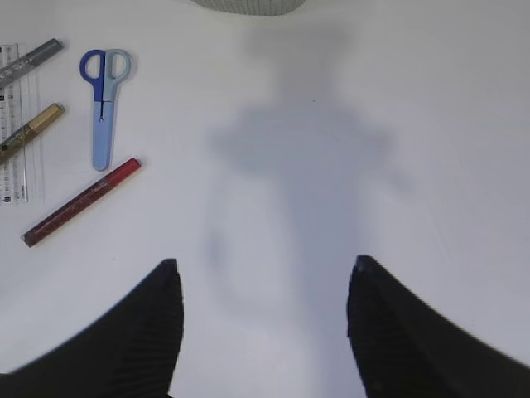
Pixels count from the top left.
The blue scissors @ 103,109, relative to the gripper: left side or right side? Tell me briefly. Left!
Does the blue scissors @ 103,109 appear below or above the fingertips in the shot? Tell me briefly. In the shot, the blue scissors @ 103,109 is above the fingertips.
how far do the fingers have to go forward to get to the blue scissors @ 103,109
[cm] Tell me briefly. Around 30.5 cm to go.
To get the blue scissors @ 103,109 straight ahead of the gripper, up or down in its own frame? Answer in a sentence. Go down.
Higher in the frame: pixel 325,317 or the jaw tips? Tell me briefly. In the frame, the jaw tips appear higher than pixel 325,317.
